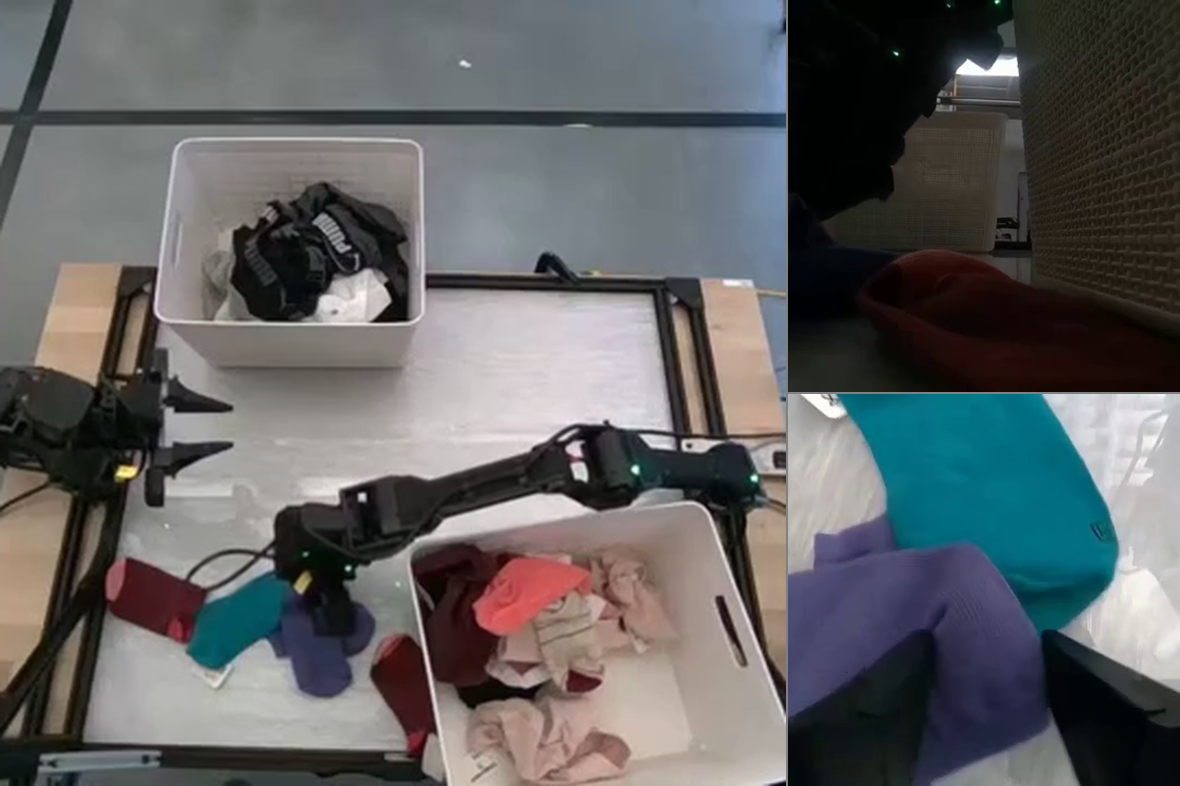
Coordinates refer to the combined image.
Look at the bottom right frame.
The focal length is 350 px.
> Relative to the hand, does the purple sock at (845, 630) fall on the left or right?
That's left.
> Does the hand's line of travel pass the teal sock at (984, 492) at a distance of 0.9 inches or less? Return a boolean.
False
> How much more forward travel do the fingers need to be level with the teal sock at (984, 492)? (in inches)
1.7 inches more.
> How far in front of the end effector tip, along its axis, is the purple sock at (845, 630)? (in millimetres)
Roughly 18 millimetres ahead of the tips.
